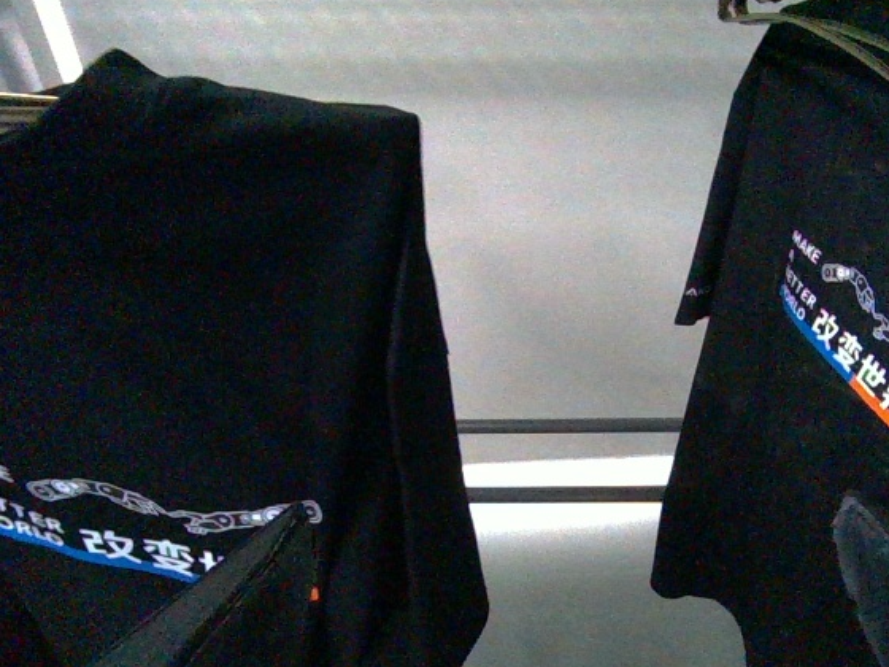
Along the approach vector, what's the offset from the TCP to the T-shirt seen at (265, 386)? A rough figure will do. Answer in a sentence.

In the gripper's forward direction, the gap from the tips to the T-shirt seen at (265, 386) measures 17 cm.

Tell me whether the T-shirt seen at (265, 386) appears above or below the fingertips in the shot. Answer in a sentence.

The T-shirt seen at (265, 386) appears above the fingertips in the shot.

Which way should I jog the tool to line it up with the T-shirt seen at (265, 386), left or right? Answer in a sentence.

Measured against the claw, the T-shirt seen at (265, 386) lies left.

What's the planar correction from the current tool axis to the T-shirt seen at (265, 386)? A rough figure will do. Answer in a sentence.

It's 12 cm left and 8 cm down in the gripper's frame.

